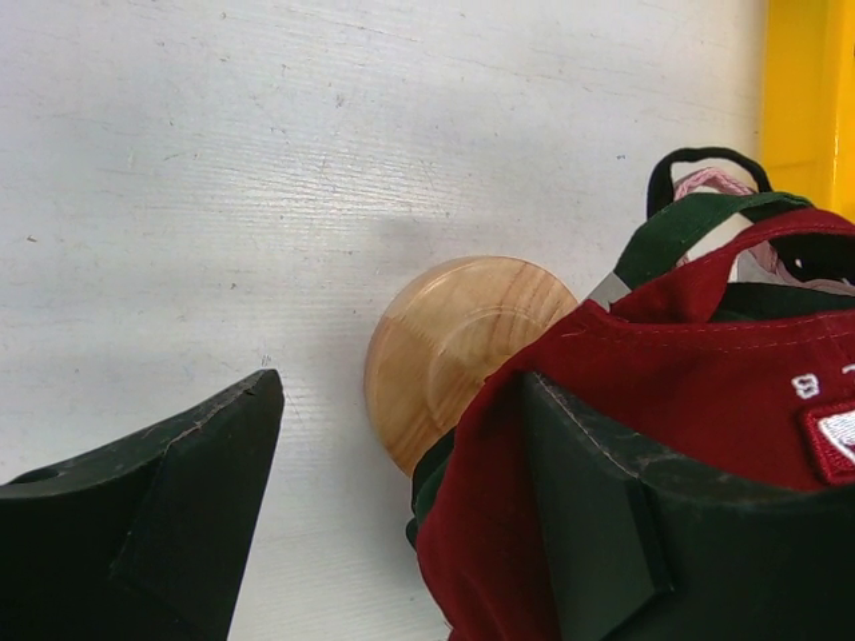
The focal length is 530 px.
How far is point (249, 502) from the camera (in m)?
0.123
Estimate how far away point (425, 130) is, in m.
0.309
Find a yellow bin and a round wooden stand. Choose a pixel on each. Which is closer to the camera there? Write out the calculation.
Yellow bin: pixel (808, 83), depth ≈ 35.8 cm
Round wooden stand: pixel (470, 313), depth ≈ 31.0 cm
Depths: 31.0 < 35.8
Answer: round wooden stand
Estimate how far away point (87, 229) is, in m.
0.258
